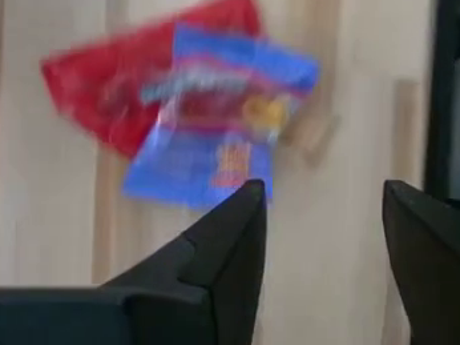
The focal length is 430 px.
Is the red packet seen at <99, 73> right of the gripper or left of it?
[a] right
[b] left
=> b
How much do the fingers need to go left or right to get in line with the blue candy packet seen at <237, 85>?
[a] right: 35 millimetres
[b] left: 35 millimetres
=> b
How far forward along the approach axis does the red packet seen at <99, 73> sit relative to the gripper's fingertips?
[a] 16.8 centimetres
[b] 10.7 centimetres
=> b
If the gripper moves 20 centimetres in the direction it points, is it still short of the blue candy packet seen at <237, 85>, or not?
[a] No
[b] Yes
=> a
